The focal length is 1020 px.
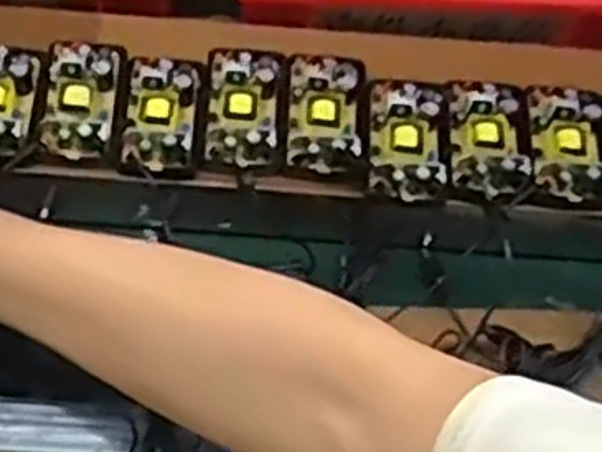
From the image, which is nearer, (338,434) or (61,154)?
(338,434)

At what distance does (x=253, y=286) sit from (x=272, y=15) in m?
0.282

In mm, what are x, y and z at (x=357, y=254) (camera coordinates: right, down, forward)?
(34, 18, 640)

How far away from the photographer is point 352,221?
2.155ft

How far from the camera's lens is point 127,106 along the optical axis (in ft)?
1.991

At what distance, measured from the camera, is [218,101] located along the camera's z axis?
2.002ft

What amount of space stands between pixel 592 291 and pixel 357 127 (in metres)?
0.178

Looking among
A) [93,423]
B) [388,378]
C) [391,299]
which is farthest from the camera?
[391,299]

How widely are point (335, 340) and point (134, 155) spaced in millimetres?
217

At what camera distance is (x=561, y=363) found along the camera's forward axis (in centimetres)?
60.4

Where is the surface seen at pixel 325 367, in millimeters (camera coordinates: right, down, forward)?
(10, 58, 423)

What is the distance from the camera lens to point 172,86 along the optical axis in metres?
0.603

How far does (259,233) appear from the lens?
649mm

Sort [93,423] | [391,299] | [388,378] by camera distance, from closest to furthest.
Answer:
[388,378]
[93,423]
[391,299]

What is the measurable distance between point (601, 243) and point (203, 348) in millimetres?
317

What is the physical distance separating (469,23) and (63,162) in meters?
0.281

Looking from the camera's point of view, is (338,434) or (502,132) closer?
(338,434)

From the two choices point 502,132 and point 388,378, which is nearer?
point 388,378

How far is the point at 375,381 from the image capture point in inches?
16.46

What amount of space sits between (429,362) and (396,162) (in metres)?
0.194

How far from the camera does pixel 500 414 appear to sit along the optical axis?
14.69 inches

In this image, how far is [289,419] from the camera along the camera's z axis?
17.00 inches

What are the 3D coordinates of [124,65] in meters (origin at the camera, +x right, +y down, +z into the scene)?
(-0.106, -0.096, 0.612)
